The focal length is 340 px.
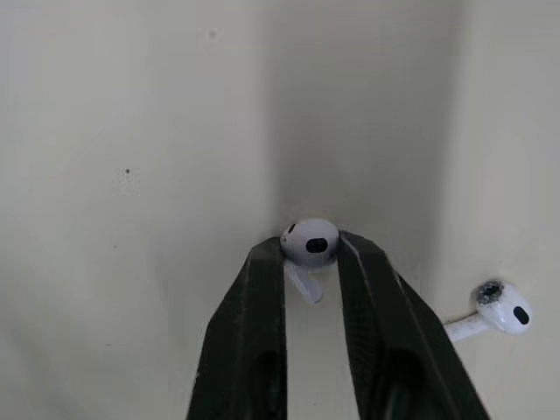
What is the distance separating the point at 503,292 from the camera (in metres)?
0.110

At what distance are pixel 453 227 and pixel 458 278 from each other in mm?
20

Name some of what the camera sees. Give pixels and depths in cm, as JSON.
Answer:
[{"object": "white earbud", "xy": [310, 240], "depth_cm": 9.3}]

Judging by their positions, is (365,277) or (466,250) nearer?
(365,277)

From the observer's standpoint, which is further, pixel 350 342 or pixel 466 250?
pixel 466 250

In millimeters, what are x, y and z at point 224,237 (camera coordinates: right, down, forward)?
(-17, 8, 98)

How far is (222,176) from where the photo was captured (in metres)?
0.091

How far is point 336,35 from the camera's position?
0.261 ft

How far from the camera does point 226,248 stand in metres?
0.099

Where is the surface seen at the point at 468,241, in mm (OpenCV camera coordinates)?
(59, 10, 108)

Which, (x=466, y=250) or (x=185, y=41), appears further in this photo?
(x=466, y=250)

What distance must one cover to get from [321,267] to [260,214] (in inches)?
0.88

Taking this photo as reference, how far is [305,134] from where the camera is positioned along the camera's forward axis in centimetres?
8.8

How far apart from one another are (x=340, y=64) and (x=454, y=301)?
89mm

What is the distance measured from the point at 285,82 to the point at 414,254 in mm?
66

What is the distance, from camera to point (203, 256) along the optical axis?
0.100 m

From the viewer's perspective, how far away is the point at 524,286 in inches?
4.62

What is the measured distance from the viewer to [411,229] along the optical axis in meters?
0.104
